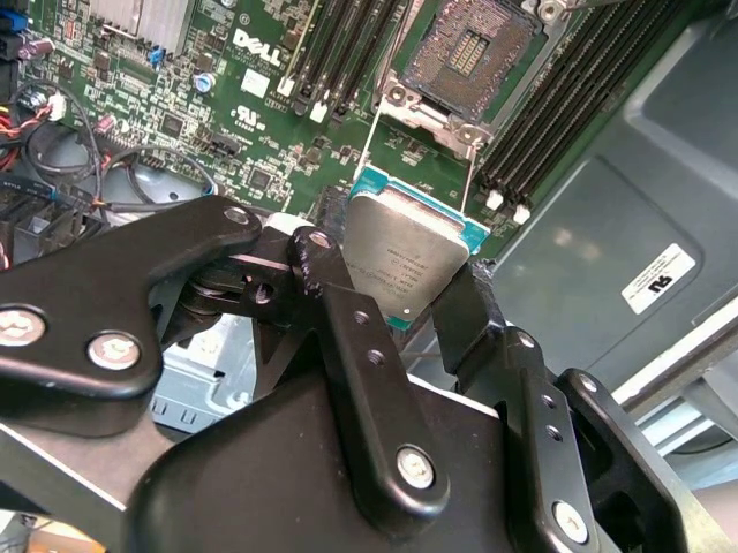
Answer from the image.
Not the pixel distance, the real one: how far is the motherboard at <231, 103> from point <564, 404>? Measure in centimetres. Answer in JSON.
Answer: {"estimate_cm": 23.8}
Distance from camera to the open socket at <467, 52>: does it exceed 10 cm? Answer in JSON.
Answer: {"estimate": true}
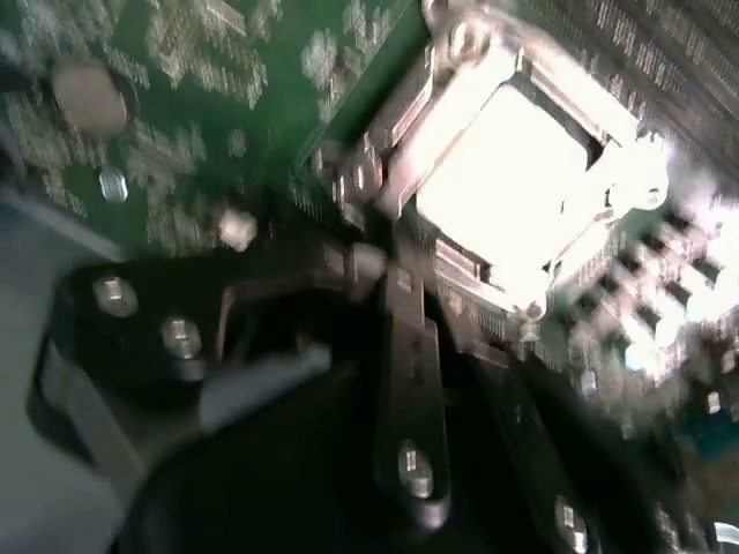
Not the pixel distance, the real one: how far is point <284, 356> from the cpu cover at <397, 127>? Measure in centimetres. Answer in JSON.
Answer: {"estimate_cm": 7.5}
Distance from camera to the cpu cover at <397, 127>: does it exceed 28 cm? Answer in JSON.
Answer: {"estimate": false}
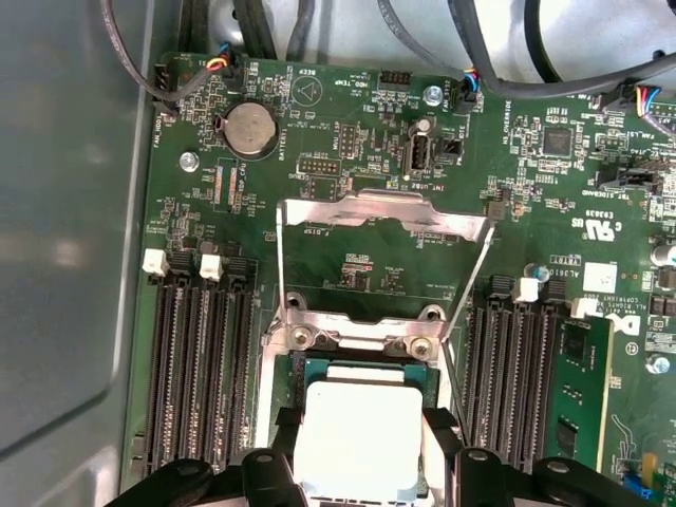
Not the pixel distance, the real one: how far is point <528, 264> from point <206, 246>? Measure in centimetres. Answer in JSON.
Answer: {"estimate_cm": 12.9}
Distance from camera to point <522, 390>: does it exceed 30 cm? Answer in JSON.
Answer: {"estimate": false}
